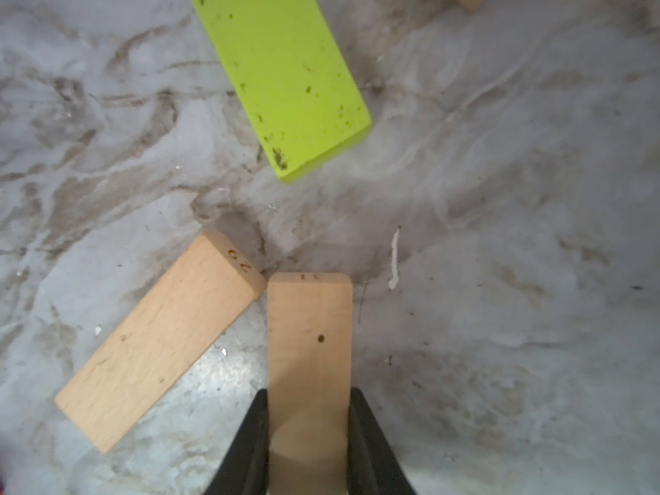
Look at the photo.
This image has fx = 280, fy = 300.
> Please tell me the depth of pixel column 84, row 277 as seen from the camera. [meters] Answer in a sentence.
The picture puts pixel column 84, row 277 at a depth of 0.096 m.
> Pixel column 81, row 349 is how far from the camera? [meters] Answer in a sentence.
The camera depth at pixel column 81, row 349 is 0.099 m.
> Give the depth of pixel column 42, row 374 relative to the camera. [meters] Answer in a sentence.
Pixel column 42, row 374 has a depth from the camera of 0.100 m.
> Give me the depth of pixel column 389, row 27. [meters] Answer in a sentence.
The estimated depth of pixel column 389, row 27 from the camera is 0.087 m.
